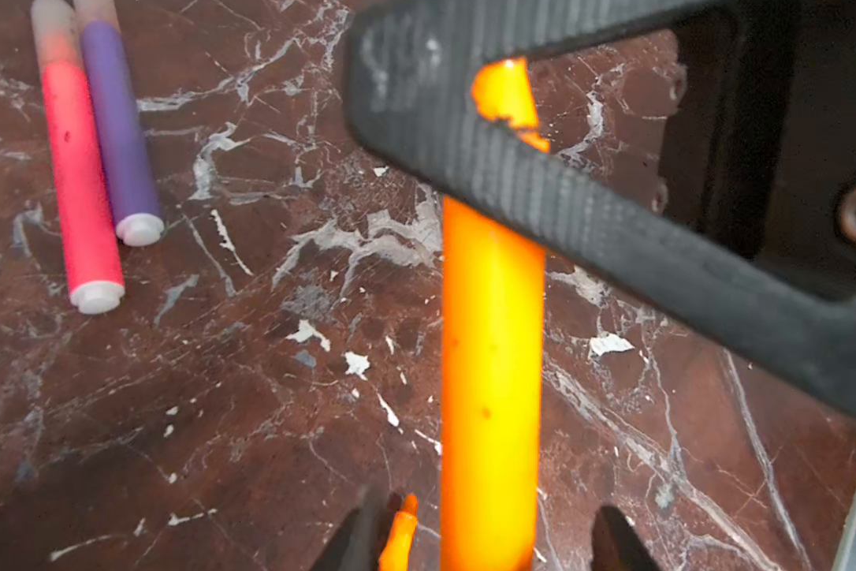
### What is the depth of the orange pen at [496, 265] relative to the pink pen at [91, 251], as seen from the camera: closer or farther?
closer

### Is the orange pen at [496, 265] positioned on the right or on the left of the pink pen at [91, 251], as seen in the image?
right

### In the wrist camera image, does the purple pen at [122, 147] need to be moved right or left to be at the orange pen at [496, 265]?
right

### If the robot picked up the orange pen at [496, 265] and carried it over to the purple pen at [122, 147], would it move up or down in the image?
up

### Looking from the purple pen at [122, 147] in the image, is the pink pen at [91, 251] up or down?
down

### camera-relative depth of the orange pen at [496, 265] versus the purple pen at [122, 147]: farther or closer?
closer

